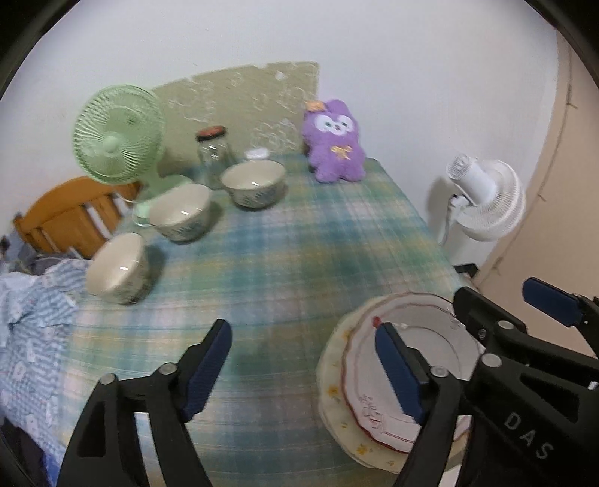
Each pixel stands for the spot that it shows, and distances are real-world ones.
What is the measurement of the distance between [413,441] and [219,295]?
11.94 inches

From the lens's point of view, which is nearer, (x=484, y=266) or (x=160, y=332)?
(x=160, y=332)

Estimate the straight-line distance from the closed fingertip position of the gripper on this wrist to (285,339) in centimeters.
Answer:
15.5

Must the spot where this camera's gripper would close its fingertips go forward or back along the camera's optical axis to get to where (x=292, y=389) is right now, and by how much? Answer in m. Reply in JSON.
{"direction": "forward", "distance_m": 0.100}

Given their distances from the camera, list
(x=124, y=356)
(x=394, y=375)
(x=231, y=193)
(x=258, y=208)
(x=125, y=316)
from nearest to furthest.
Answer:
1. (x=394, y=375)
2. (x=124, y=356)
3. (x=125, y=316)
4. (x=231, y=193)
5. (x=258, y=208)

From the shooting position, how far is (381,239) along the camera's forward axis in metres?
0.39

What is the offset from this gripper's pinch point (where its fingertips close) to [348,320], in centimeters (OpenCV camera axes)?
(5.2, 3.1, 11.6)

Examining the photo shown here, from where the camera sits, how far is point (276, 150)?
58.9 centimetres

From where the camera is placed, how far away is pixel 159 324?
279 millimetres

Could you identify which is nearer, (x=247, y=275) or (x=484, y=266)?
(x=247, y=275)

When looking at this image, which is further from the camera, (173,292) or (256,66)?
(256,66)

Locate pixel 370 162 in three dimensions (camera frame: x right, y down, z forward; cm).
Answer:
(19.5, -28.5, 59.8)

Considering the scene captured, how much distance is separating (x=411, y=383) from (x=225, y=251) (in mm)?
352

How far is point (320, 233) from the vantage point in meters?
0.40

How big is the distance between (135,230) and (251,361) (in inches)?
16.03

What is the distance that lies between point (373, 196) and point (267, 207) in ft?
0.75

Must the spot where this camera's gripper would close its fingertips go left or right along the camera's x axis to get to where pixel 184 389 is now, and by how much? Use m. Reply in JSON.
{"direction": "left", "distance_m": 0.041}

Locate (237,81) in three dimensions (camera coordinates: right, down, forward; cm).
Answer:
(-15.9, -44.4, 42.2)

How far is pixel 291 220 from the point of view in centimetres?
42.2

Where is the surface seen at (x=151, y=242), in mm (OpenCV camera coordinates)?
(-305, -39, 395)

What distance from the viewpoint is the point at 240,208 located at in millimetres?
452

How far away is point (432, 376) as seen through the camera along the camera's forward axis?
0.07 metres

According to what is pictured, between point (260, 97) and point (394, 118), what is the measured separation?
37.9cm

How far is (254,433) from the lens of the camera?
19.4 centimetres

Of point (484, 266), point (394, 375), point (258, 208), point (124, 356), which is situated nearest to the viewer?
point (394, 375)

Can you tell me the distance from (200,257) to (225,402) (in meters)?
0.24

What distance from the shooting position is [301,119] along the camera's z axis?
0.53 metres
